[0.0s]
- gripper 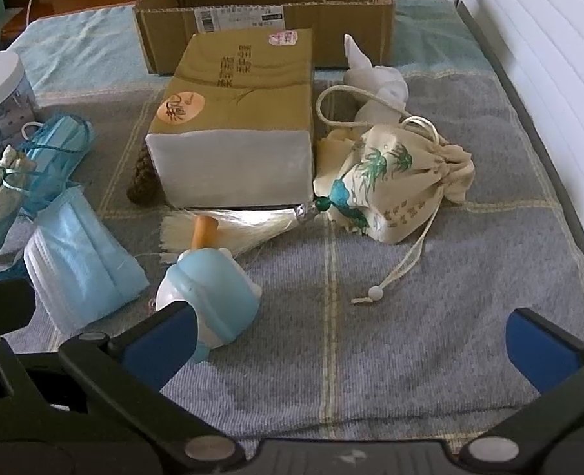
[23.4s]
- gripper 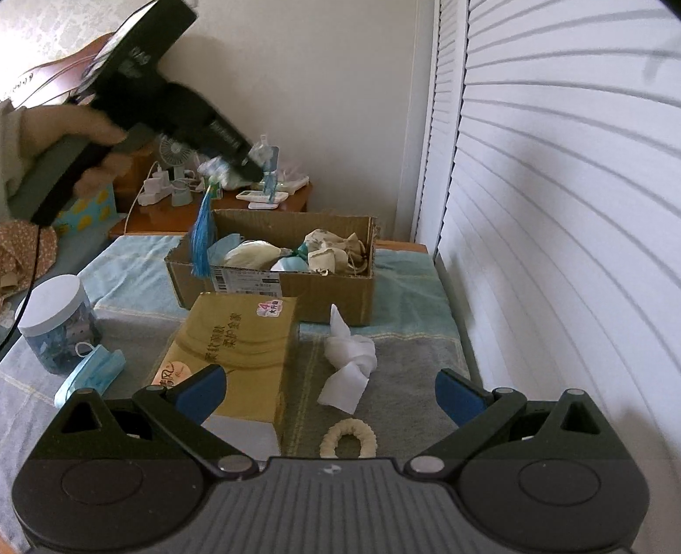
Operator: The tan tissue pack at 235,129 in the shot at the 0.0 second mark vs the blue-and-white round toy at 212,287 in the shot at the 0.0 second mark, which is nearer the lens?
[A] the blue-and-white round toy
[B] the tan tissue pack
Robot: [A]
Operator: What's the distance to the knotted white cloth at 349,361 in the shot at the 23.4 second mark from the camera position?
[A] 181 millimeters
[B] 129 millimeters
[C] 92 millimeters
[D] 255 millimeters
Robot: [D]
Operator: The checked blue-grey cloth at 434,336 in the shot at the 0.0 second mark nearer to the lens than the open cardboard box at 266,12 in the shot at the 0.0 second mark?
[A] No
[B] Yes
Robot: [B]
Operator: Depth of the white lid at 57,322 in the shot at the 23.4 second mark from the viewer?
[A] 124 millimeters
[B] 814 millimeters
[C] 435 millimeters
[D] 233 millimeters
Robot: [D]
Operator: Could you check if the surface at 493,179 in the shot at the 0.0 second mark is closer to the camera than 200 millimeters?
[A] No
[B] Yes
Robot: [A]
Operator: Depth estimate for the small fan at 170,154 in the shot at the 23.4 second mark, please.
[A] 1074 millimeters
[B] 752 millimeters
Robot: [B]
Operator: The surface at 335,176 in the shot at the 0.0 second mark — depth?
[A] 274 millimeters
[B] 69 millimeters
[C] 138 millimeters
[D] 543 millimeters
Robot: [A]
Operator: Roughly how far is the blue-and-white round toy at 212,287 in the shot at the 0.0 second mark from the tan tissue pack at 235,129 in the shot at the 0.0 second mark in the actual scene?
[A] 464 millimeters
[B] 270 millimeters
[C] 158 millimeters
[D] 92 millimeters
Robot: [D]
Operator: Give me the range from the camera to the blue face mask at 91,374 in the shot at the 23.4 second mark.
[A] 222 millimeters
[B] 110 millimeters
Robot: [A]
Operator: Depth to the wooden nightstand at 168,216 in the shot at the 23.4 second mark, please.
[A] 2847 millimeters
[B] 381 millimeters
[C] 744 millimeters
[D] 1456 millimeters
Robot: [C]
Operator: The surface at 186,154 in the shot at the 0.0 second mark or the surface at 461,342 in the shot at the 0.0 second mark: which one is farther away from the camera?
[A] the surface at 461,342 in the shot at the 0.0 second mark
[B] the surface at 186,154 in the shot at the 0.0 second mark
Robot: [B]
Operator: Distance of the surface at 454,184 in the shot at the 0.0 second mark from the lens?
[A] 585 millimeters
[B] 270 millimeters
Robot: [B]
